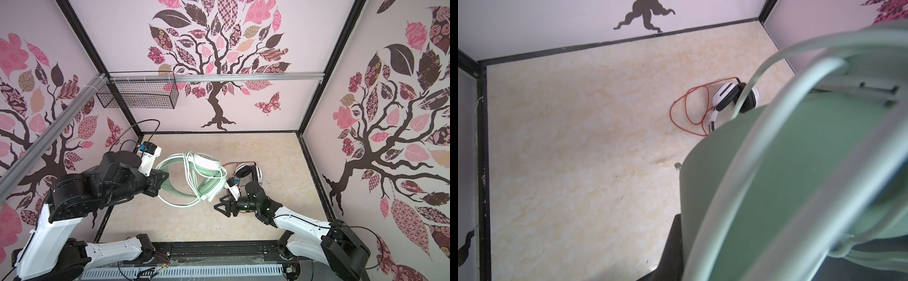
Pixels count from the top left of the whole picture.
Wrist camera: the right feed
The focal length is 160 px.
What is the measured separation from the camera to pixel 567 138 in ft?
1.521

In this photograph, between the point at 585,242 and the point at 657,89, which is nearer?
the point at 585,242

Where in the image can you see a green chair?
(799, 182)

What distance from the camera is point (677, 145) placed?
0.510m

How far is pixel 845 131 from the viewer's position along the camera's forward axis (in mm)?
48

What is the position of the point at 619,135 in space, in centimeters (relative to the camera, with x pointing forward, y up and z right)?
(49.1, -0.6, -20.4)

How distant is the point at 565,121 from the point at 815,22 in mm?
985

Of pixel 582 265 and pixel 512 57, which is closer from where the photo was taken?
pixel 582 265

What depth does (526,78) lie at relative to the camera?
50.5 cm

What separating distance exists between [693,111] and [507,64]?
628mm

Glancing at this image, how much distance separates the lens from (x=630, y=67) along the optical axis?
581mm

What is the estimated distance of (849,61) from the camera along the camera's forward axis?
0.178ft

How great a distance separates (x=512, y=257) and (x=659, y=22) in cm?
80.9

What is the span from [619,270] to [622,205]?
0.440 ft

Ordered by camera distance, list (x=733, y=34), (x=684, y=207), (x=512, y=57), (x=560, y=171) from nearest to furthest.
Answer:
1. (x=684, y=207)
2. (x=560, y=171)
3. (x=512, y=57)
4. (x=733, y=34)

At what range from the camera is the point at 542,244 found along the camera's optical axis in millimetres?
376

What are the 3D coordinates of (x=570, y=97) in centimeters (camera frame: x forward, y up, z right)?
(50.7, 11.0, -37.3)

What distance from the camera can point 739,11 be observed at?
2.503ft
